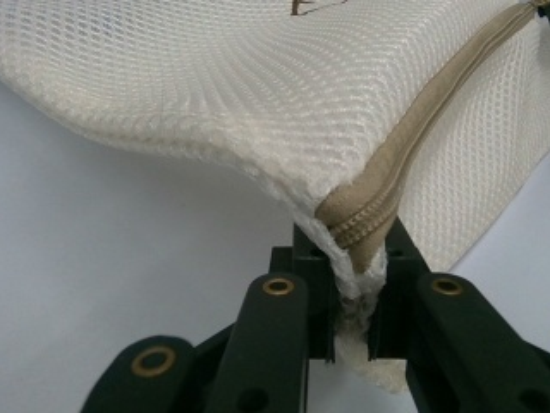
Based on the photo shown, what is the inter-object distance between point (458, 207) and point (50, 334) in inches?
6.52

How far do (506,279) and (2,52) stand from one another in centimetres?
23.0

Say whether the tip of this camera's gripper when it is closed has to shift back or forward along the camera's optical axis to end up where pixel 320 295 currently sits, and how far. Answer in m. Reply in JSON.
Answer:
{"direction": "back", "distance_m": 0.035}

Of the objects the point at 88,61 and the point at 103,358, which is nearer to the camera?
the point at 103,358

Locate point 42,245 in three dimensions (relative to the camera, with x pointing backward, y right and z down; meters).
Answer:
(-0.144, -0.086, 0.014)

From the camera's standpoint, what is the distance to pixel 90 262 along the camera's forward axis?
143 millimetres

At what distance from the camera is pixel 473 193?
0.17 meters

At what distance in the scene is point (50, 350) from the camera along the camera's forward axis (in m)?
0.13

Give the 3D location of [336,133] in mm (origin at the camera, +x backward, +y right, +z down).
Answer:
(-92, 15, -18)

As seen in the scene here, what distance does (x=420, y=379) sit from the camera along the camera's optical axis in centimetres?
6.8

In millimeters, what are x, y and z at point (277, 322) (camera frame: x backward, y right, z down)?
(-61, 1, 19)

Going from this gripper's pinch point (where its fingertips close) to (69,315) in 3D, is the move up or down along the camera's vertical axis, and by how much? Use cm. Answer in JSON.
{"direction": "down", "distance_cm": 3.0}

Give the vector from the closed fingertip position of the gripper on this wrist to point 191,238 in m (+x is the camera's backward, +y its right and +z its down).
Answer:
(-0.041, -0.051, 0.005)

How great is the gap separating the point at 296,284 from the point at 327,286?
10 millimetres

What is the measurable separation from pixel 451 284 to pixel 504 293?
0.381ft

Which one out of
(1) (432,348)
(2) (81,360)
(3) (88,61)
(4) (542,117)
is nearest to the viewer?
(1) (432,348)

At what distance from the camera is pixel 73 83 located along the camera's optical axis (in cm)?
15.1

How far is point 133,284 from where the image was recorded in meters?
0.14

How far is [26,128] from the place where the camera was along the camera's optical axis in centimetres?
17.1

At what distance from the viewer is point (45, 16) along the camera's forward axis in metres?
0.17

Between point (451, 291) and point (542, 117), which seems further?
point (542, 117)

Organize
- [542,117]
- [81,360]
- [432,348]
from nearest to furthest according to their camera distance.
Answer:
[432,348]
[81,360]
[542,117]

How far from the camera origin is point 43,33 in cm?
16.3

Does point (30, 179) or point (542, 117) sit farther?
point (542, 117)

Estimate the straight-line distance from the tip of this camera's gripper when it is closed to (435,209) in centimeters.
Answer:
6.9

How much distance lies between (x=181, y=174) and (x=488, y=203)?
5.67 inches

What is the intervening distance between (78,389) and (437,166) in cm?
16.1
